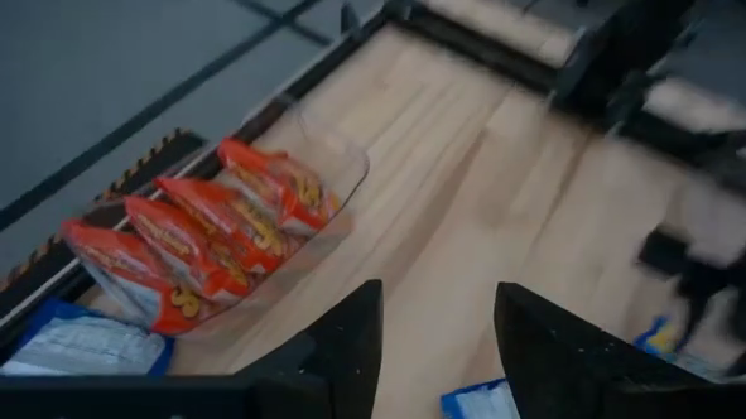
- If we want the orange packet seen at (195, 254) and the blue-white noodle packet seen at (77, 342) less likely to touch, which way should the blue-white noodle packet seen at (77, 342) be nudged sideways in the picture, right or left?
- left
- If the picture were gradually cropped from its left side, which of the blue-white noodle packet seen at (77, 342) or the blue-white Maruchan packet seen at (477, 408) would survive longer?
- the blue-white Maruchan packet
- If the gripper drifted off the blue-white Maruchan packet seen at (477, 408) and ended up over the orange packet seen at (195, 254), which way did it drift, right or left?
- left
